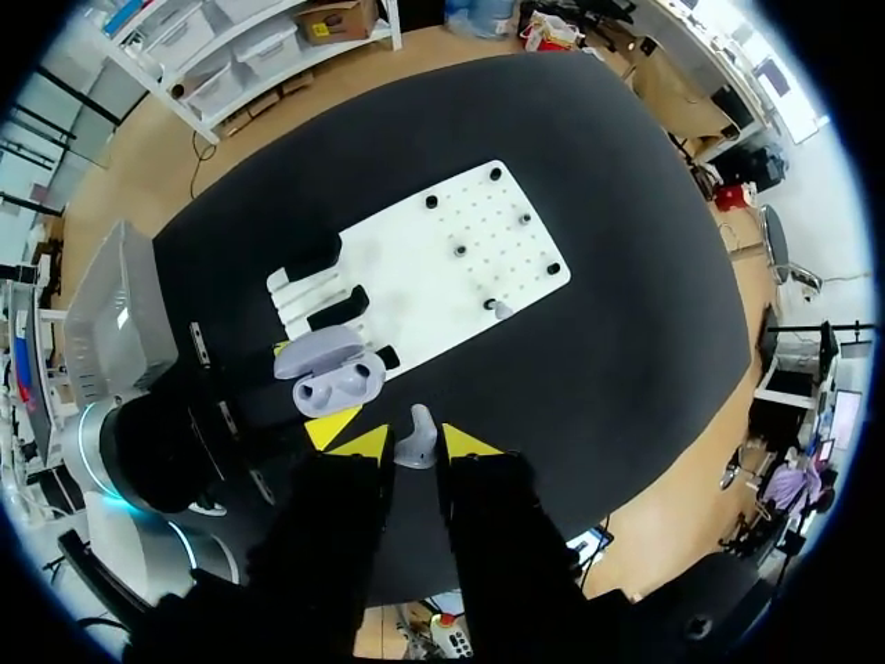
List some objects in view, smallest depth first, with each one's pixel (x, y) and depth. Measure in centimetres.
1. white pegboard: [427, 264]; 28.6 cm
2. cardboard box: [271, 97]; 104.2 cm
3. cardboard box: [241, 119]; 104.7 cm

